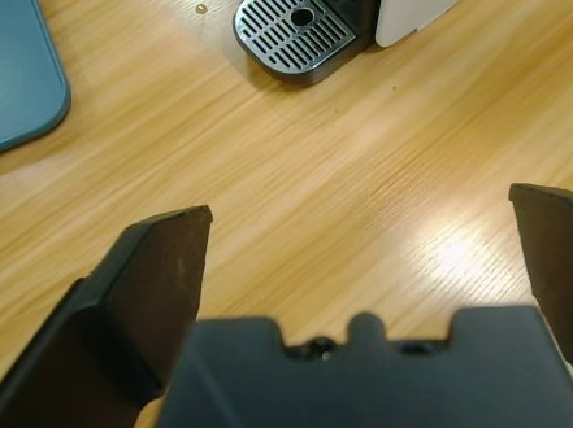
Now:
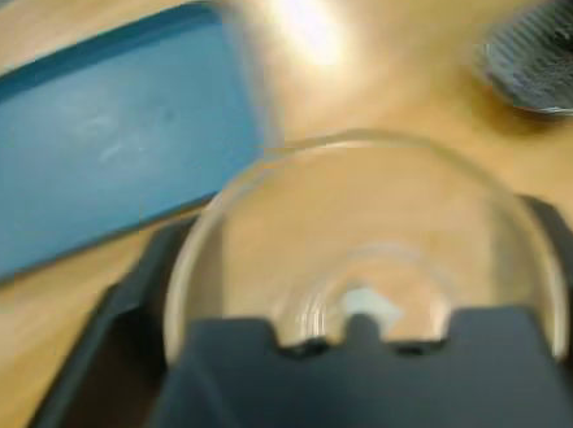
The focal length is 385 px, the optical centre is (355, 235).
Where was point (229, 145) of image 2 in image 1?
[26, 99]
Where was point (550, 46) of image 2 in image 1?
[280, 17]
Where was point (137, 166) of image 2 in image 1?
out of view
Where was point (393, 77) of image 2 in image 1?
[172, 39]
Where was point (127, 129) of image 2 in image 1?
out of view
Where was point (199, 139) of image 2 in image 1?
out of view
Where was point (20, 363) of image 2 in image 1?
out of view
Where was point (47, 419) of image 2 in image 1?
on the gripper
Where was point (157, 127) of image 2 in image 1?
out of view
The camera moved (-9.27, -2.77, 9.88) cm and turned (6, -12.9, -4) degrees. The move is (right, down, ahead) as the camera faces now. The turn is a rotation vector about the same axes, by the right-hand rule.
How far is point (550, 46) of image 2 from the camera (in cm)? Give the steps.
In image 1: (280, 17)
Lens distortion: small
With the camera's turn undone = (280, 17) rotated by (-6, 12.9, 4) degrees = (382, 69)
Parallax in x = 382 - 550 = -168 px
Pixels from centre = 382 - 355 = 27 px
Depth = (focal length · move right - pixels from centre · move ahead) / parallax = (385 · (-9.27) - 27 · 9.88) / (-168) = (-3568.95 - 266.76) / (-168) = -3835.71 / (-168) = 22.8 cm
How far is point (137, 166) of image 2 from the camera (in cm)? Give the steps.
In image 1: out of view, so can't triangulate
Depth ≈ 26.3 cm
